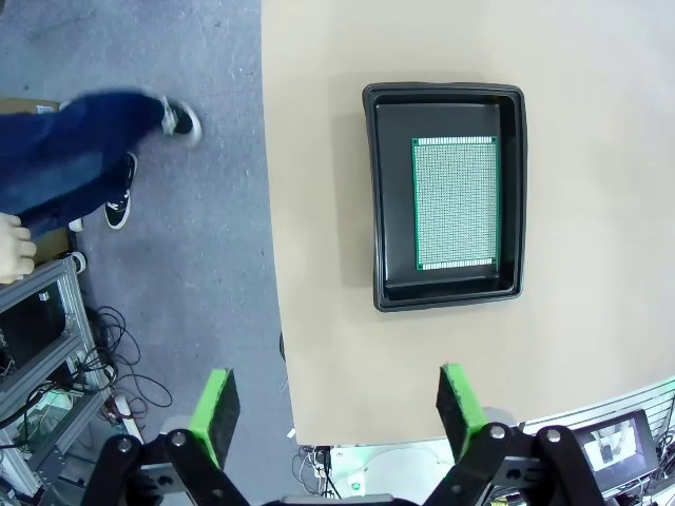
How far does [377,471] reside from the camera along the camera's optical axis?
0.555m

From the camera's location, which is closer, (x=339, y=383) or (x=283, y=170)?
(x=283, y=170)

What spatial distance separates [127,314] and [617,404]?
1.589 metres

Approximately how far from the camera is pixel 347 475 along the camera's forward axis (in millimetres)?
581

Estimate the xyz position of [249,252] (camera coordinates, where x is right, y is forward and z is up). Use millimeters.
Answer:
(-296, 1255, 18)

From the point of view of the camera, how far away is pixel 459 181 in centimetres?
32.2

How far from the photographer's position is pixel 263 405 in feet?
4.744

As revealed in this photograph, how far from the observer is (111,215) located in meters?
1.204

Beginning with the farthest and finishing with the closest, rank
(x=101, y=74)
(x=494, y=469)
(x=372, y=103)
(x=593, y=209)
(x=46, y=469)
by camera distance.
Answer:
1. (x=101, y=74)
2. (x=46, y=469)
3. (x=593, y=209)
4. (x=372, y=103)
5. (x=494, y=469)

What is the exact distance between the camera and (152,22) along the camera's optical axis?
1.015m

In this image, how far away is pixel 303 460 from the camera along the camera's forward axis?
1538mm

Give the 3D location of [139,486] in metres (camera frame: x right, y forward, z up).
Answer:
(-0.059, 0.088, -0.068)

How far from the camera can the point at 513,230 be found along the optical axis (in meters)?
0.312

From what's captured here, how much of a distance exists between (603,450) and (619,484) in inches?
3.47

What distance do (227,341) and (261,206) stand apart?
52.6 cm

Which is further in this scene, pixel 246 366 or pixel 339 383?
pixel 246 366

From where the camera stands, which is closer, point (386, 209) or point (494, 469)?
point (494, 469)

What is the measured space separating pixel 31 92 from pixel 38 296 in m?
0.829

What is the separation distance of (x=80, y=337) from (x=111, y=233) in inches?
16.28

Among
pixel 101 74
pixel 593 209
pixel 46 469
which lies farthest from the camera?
pixel 101 74

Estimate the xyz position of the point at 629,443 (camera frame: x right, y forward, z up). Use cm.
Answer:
(60.1, 54.4, -38.2)

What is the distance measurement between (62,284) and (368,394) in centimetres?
127.2

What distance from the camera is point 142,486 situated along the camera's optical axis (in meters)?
0.088
